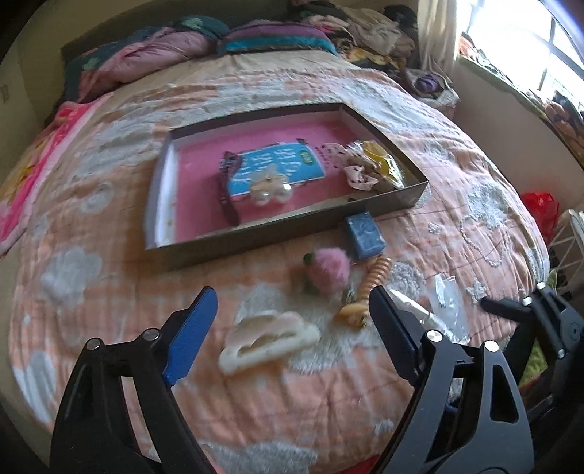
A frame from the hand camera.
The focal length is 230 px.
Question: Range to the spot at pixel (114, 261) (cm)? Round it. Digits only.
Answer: 19

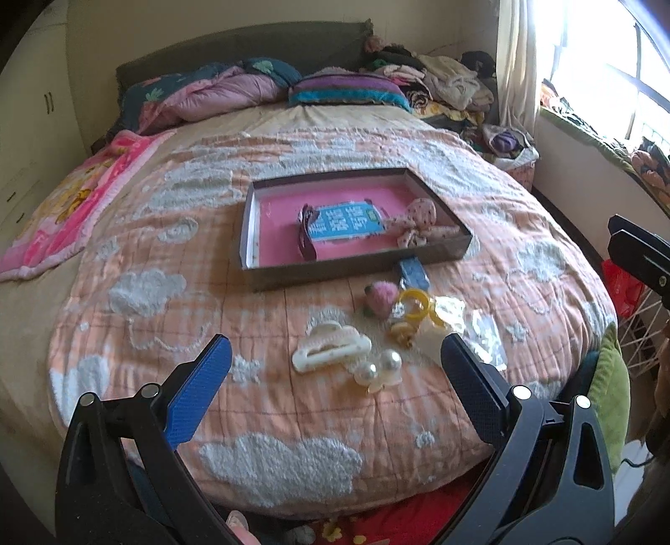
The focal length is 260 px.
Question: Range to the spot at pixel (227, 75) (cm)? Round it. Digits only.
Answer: 102

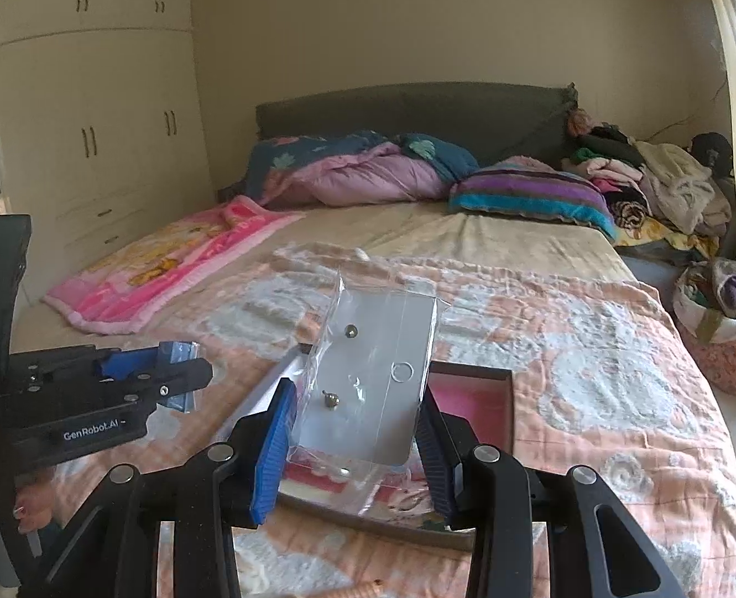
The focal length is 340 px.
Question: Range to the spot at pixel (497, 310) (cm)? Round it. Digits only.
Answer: 60

